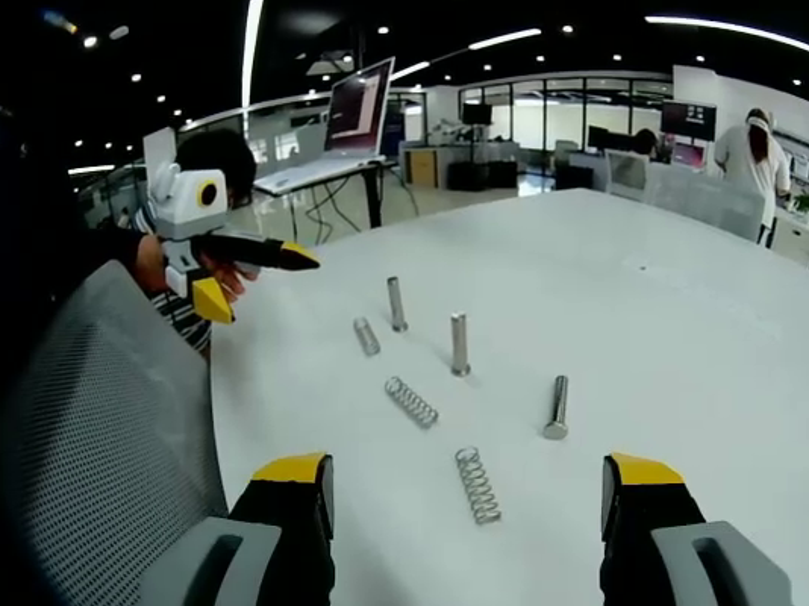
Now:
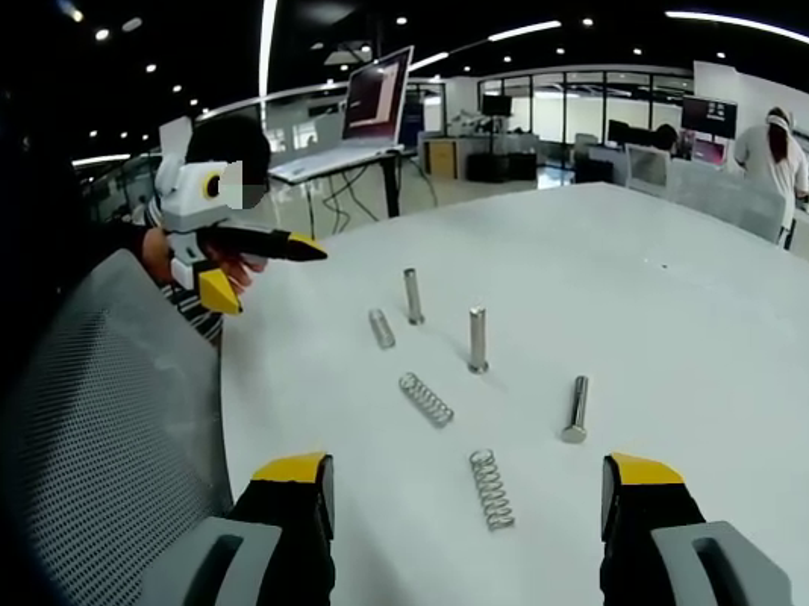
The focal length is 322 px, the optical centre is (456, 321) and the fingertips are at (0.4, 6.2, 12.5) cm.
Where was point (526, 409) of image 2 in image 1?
[508, 409]
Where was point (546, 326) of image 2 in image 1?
[525, 330]
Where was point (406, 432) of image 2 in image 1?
[393, 435]
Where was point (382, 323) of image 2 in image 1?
[367, 331]
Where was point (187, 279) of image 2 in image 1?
[181, 287]
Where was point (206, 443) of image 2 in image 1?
[199, 452]
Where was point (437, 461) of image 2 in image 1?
[423, 461]
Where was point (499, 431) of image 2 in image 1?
[482, 429]
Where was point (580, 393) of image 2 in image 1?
[560, 392]
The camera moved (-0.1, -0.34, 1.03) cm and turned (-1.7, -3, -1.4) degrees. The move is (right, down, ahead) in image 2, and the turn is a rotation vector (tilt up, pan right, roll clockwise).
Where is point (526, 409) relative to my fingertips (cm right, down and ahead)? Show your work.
Same point in image 1: (508, 409)
Lens distortion: small
Without the rotation = (508, 409) rotated by (1.7, 3, 1.4) degrees = (523, 401)
Shift in y = 401 - 409 = -8 px, too small to triangulate
Depth by eye: about 22.9 cm
Right of the camera: about 5.2 cm
Down from the camera: about 6.6 cm
Offset = (right, down, depth) - fingertips = (5.2, 6.6, 22.9) - (0.4, 6.2, 12.5) = (4.8, 0.4, 10.4) cm
Between the fingers? no
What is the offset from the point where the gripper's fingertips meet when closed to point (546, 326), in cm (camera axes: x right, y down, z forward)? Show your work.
Same point in image 1: (525, 330)
Lens distortion: small
Without the rotation = (525, 330) rotated by (1.7, 3, 1.4) degrees = (543, 322)
Shift in y = 322 - 326 = -4 px, too small to triangulate
Depth by eye: about 31.4 cm
Right of the camera: about 9.0 cm
Down from the camera: about 0.5 cm
Offset = (right, down, depth) - fingertips = (9.0, 0.5, 31.4) - (0.4, 6.2, 12.5) = (8.6, -5.7, 18.9) cm
Between the fingers? no
